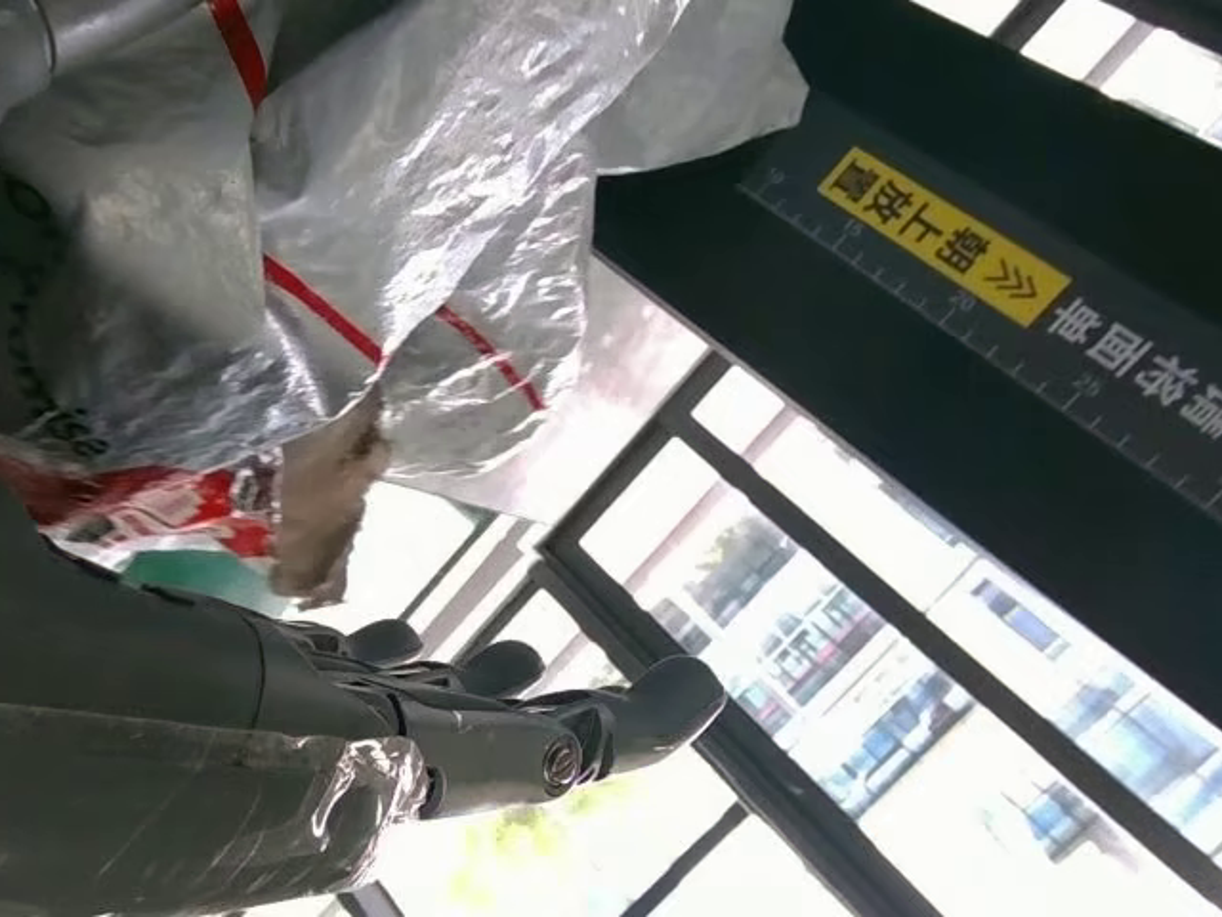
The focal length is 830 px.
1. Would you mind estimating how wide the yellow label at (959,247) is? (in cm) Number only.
2.1
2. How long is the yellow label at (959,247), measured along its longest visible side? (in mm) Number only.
86
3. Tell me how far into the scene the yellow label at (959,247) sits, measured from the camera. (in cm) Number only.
27.6
